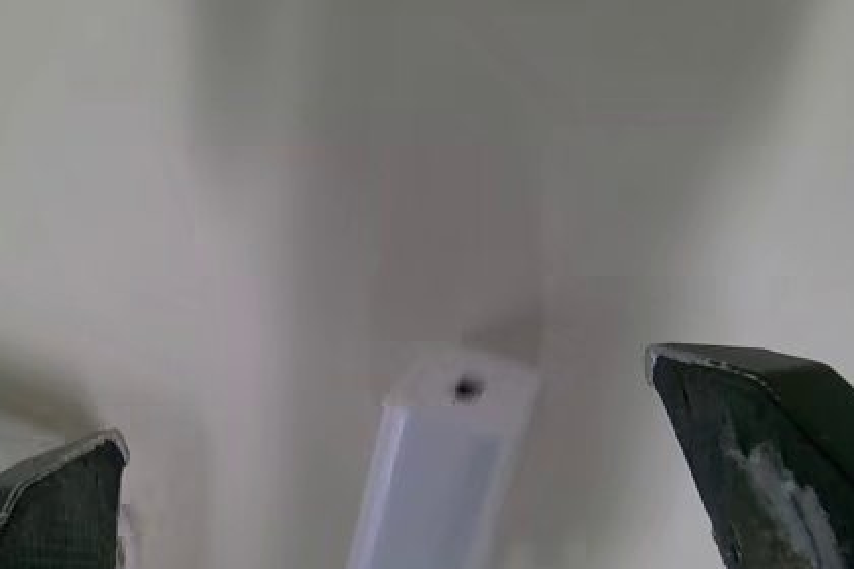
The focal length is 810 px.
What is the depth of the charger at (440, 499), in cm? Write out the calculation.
Physical size ≈ 2.2 cm
Endpoints: (369, 479), (496, 516)
Apparent size = √((496 - 369)² + (516 - 479)²) = 132 px
Distance = focal length × physical size / apparent size = 810 × 2.2 / 132 = 13.5 cm
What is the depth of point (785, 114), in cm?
12.7
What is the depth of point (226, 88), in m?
0.17
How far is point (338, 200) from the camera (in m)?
0.16
